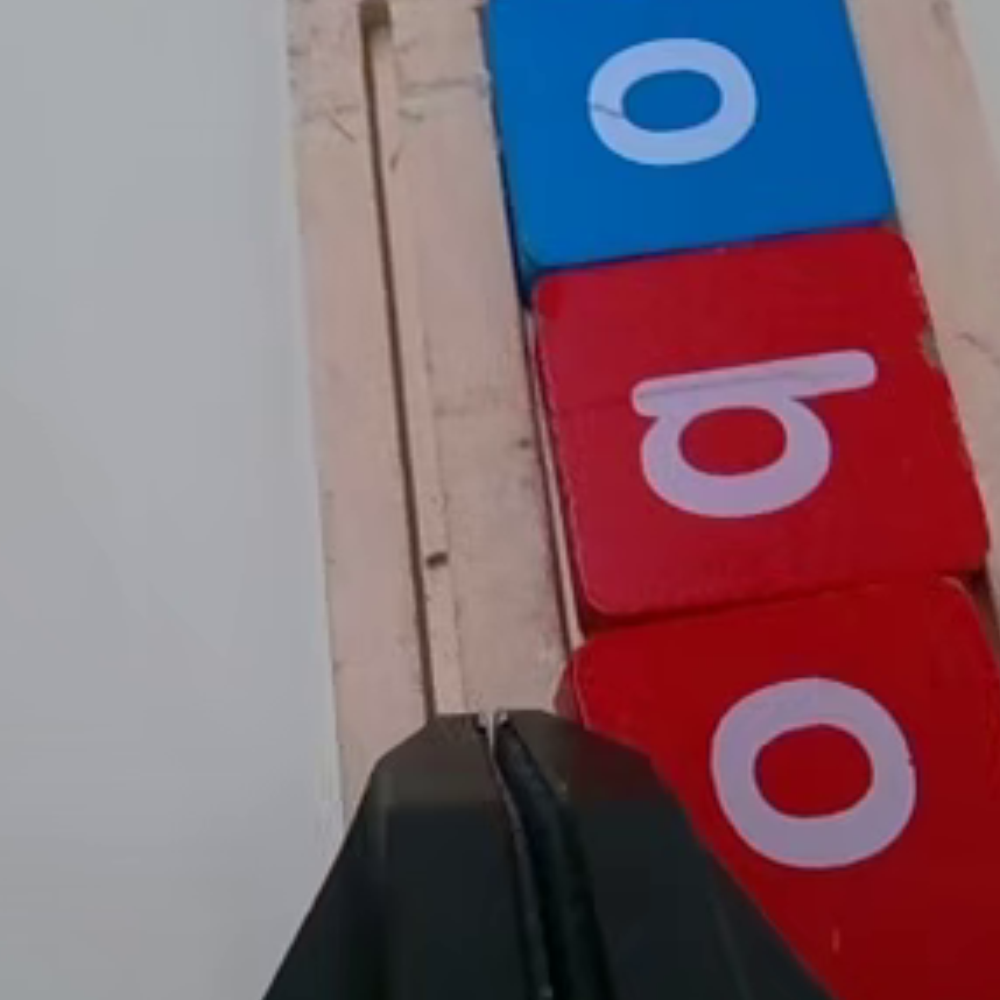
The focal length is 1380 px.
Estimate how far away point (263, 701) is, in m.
0.126
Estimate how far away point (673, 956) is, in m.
0.066
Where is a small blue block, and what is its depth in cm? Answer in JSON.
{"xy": [676, 92], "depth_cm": 11.7}
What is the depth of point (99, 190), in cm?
14.6
